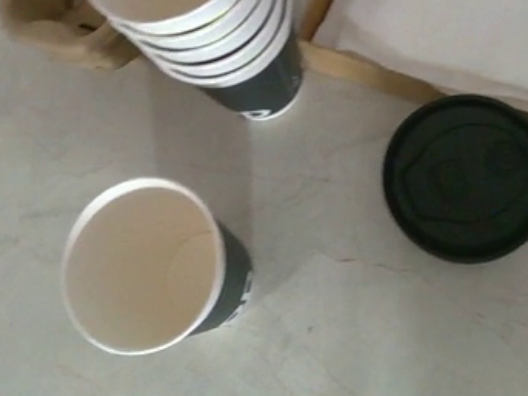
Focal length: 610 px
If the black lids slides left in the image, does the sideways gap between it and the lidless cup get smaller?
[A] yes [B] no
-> A
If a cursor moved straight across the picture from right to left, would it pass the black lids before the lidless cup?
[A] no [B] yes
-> B
